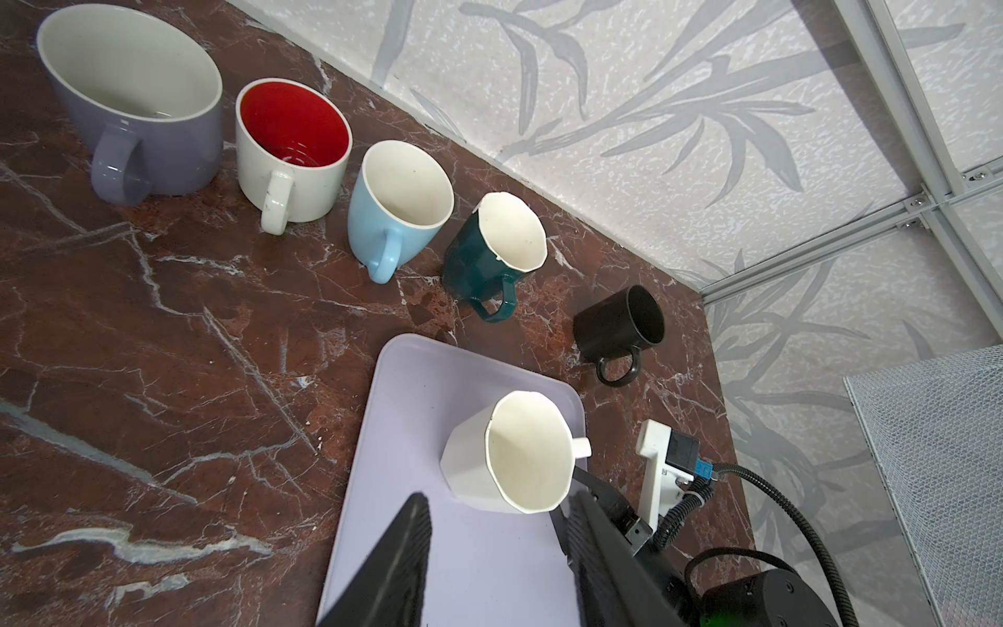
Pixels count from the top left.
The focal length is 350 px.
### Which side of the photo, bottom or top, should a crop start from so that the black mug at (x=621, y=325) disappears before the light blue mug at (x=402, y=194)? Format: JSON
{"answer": "bottom"}

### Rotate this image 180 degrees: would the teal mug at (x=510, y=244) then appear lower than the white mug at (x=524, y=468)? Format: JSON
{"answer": "yes"}

